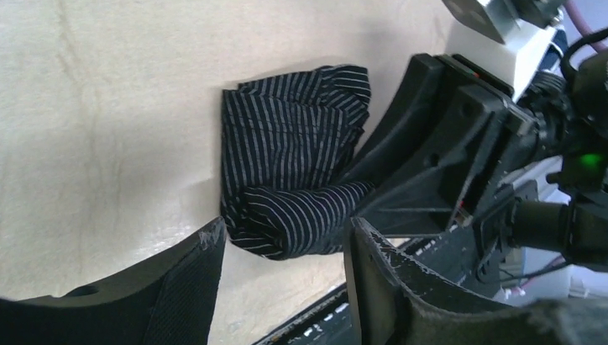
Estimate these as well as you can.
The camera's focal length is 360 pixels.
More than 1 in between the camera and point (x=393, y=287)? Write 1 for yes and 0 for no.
1
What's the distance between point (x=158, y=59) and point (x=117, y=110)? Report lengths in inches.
1.4 in
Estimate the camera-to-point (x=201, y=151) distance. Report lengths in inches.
8.1 in
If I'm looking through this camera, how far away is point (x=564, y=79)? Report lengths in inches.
9.3 in
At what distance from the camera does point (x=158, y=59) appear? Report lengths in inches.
7.4 in
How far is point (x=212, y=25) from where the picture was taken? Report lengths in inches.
8.1 in
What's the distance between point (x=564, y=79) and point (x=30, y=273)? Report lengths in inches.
12.7 in
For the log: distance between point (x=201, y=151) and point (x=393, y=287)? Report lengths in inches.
6.0 in
